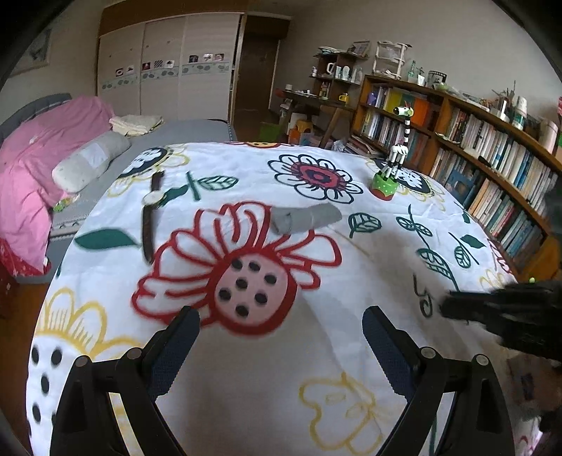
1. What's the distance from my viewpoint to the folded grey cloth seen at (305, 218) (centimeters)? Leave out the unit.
22.6
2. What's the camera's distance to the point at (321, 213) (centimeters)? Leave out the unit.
23.3
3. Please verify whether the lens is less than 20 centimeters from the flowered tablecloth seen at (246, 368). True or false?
True
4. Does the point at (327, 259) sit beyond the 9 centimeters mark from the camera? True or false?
True
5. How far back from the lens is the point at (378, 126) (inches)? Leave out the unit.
52.3
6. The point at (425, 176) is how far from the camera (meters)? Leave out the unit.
0.475
